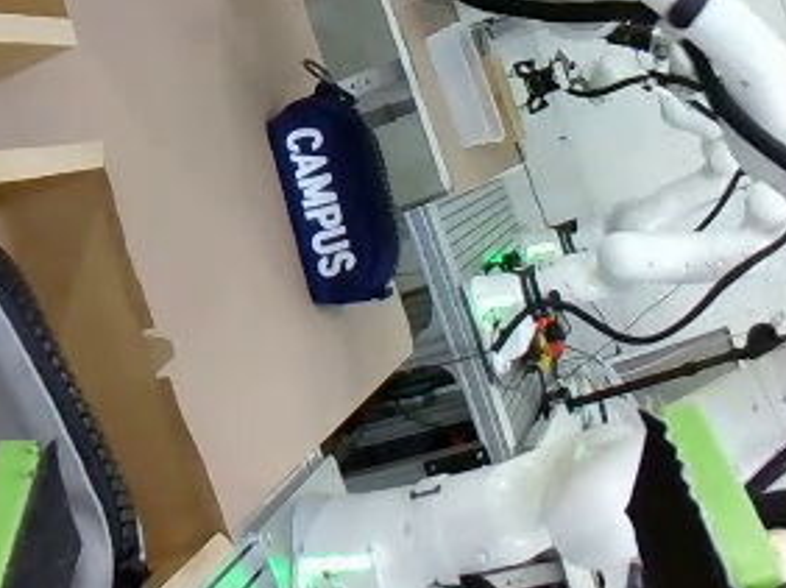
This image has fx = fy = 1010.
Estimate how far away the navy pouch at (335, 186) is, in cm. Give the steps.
Actual size ≈ 21.1 cm
Edges: (312, 96), (365, 298)
Apparent size = √((365 - 312)² + (298 - 96)²) = 209 px
Depth = focal length × actual size / apparent size = 1010 × 21.1 / 209 = 102.0 cm
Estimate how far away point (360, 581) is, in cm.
101.4
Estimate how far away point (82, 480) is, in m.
0.433
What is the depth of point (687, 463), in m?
0.118
